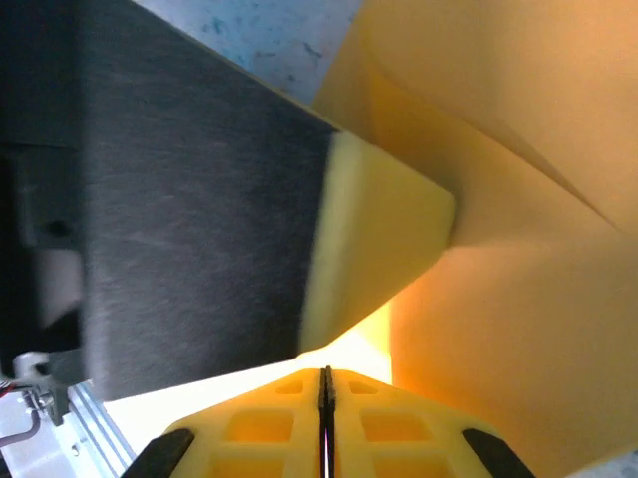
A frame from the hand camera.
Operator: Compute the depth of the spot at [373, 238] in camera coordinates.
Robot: Roughly 5.9 cm.
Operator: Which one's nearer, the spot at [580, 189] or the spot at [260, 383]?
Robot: The spot at [580, 189].
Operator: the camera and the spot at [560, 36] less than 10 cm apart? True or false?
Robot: True.
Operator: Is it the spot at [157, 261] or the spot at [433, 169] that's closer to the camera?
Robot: The spot at [157, 261].
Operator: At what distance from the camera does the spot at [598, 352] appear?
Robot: Roughly 7.1 cm.
